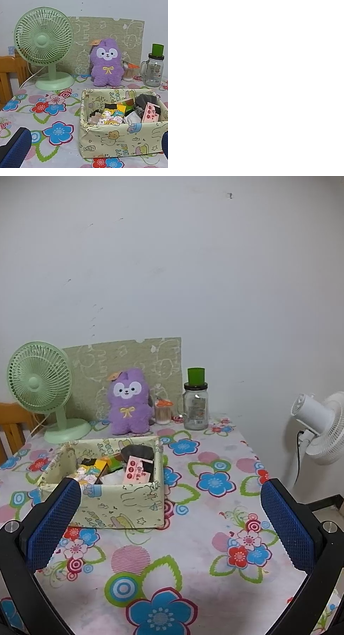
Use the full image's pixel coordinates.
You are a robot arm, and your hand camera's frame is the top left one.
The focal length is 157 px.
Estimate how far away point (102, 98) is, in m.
0.426
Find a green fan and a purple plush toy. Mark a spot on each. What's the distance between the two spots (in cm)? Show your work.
Green fan: at (44, 48), depth ≈ 51.3 cm
Purple plush toy: at (107, 63), depth ≈ 65.9 cm
Offset in the image plane ≈ 22.7 cm
Depth offset = 65.9 - 51.3 = 14.6 cm
Distance = sqrt(offset in the image plane^2 + depth offset^2) = sqrt(22.7^2 + 14.6^2) = 27.0 cm
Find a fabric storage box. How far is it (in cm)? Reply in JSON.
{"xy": [127, 142], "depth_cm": 30.0}
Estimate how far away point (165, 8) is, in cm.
67.6
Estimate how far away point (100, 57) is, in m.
0.670
